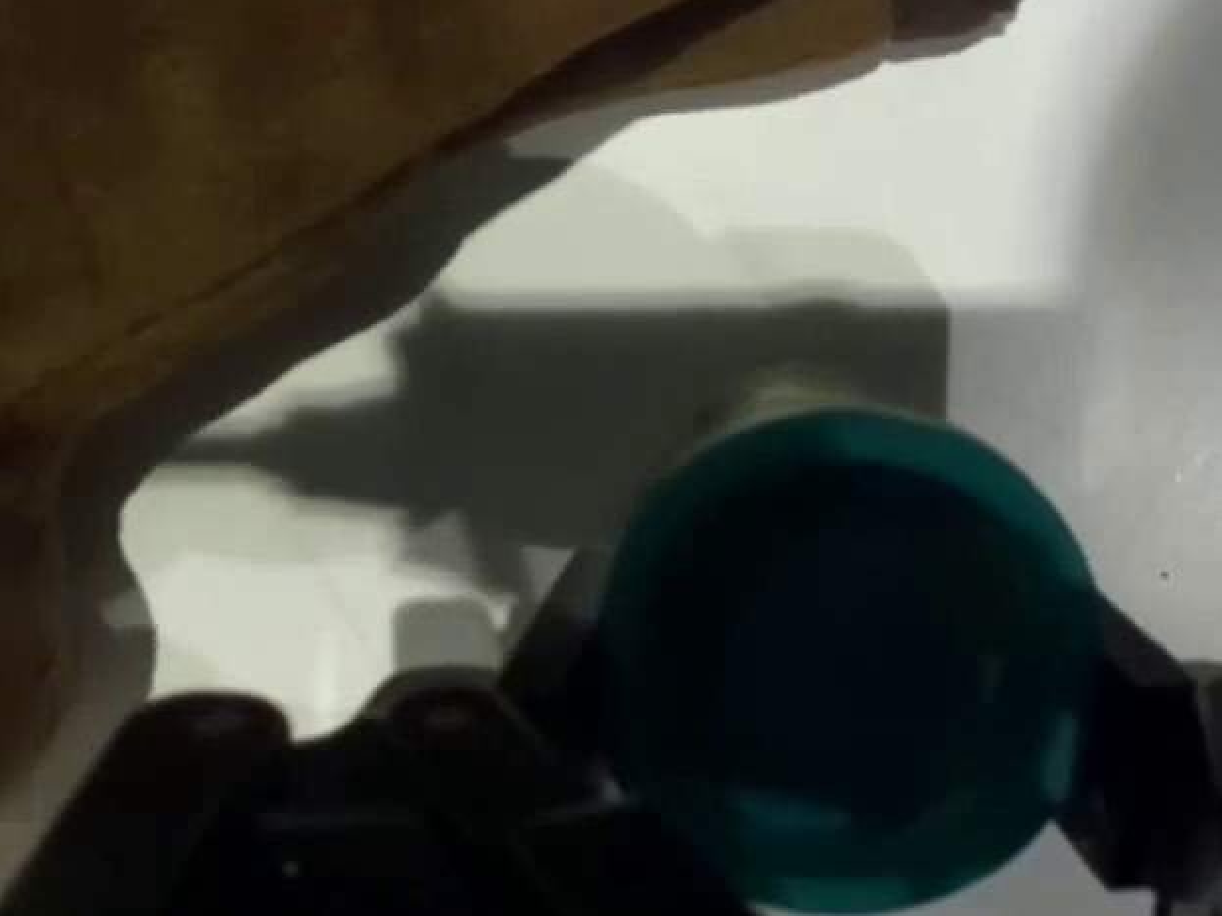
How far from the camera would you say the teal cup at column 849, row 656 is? 15 cm.
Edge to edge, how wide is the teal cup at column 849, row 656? 5 cm.
